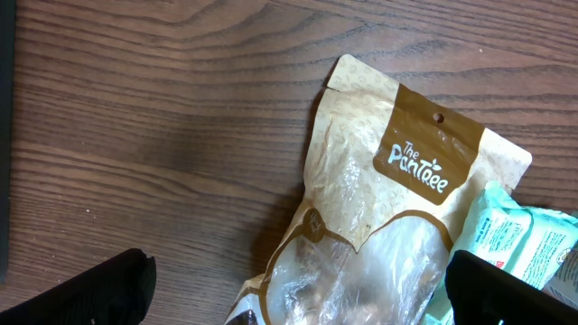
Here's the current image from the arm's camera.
To move the tan Pantree snack bag @ (404, 159) off the picture by the shortest route, should it be slid left or right?
=> right
Would you disagree or agree with calling it a mistake to say the teal wipes pack @ (522, 237) is left of the gripper from the camera's view?
=> agree
From the viewpoint of someone looking back toward the camera, is the tan Pantree snack bag @ (404, 159) on their left or right?
=> left
